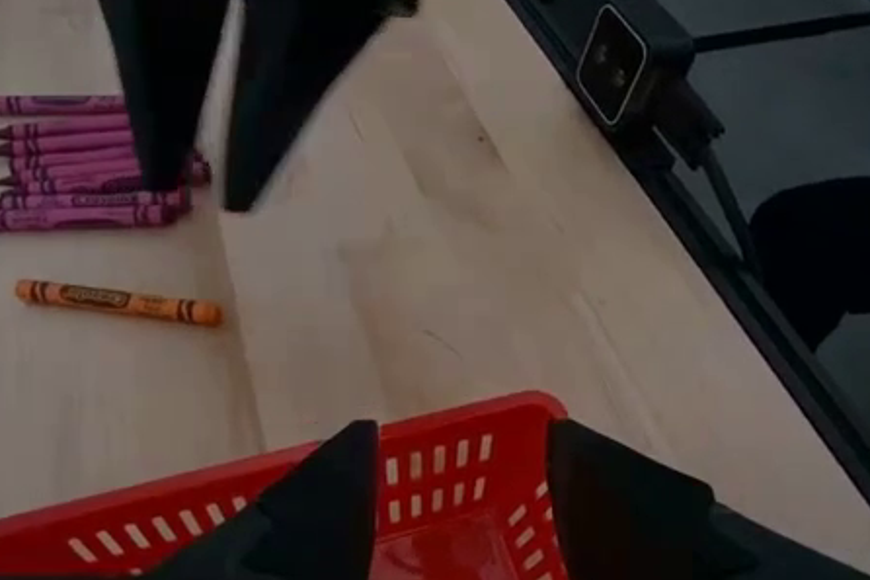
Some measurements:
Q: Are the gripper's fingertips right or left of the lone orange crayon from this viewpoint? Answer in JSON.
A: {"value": "right"}
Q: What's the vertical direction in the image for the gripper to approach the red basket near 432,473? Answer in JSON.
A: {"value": "down"}
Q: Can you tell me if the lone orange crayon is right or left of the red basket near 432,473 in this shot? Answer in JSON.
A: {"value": "left"}
